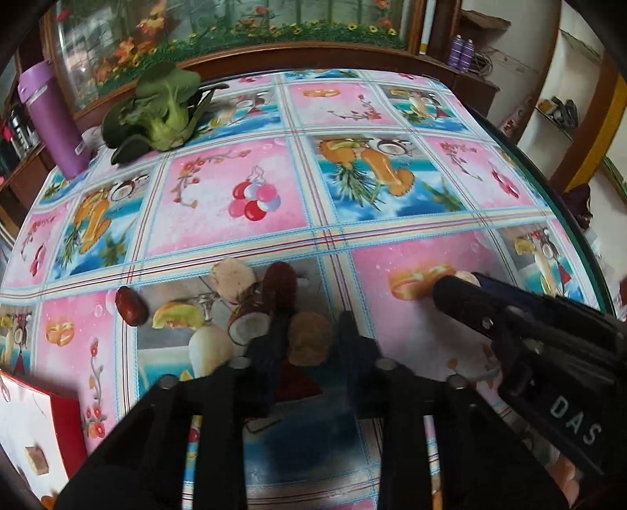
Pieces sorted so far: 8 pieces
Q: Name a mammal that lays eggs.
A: The platypus is a mammal that lays eggs.
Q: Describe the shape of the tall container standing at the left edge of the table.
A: Roughly cylindrical
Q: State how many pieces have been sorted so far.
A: 8 pieces
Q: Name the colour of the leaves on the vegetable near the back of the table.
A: Dark green
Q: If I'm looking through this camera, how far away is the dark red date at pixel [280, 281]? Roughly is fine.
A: 0.13 m.
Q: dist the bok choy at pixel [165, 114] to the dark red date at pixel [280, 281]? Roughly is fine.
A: 0.22 m.
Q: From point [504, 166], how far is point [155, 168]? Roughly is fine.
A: 0.43 m.
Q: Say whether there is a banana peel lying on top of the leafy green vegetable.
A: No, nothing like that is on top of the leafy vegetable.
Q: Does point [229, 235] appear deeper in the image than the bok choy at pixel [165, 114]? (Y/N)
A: N.
